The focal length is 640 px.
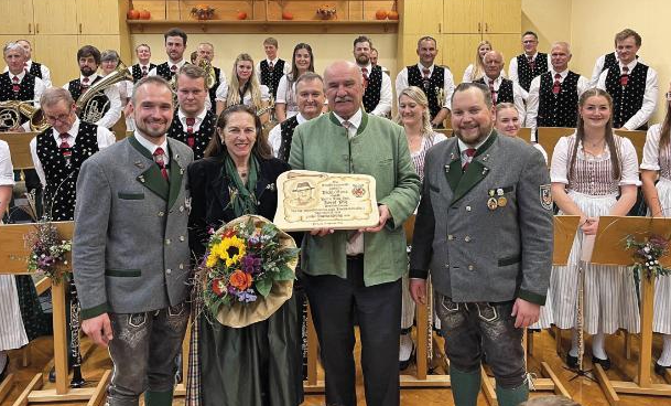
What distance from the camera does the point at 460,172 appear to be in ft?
9.17

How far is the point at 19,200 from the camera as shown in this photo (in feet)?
18.2

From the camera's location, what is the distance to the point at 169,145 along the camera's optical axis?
9.33 ft

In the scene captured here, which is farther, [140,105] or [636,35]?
[636,35]

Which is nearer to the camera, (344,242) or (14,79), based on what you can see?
(344,242)

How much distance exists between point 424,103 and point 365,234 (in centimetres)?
194

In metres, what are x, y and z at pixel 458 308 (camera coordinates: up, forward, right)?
(-0.47, 2.89, 0.55)

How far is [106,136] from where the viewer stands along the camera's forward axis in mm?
4201

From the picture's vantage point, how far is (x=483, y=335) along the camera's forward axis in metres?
2.86

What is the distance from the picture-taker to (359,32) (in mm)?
10918

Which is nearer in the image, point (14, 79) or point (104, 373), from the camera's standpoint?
point (104, 373)

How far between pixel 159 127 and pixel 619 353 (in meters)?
3.59

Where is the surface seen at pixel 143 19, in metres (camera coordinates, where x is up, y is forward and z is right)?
(3.01, 10.53, -3.15)

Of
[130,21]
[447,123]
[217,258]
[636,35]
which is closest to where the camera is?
[217,258]

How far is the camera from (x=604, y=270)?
4.21 meters

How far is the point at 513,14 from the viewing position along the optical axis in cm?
1039

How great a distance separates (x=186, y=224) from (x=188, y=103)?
1.36 m

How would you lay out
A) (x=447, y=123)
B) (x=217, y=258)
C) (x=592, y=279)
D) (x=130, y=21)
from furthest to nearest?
(x=130, y=21)
(x=447, y=123)
(x=592, y=279)
(x=217, y=258)

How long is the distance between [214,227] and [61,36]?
866 centimetres

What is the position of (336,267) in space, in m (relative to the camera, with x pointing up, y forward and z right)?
(-0.28, 2.83, 0.00)

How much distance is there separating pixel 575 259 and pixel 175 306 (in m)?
2.67

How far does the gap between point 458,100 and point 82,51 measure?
5.21m

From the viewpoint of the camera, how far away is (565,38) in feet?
36.6
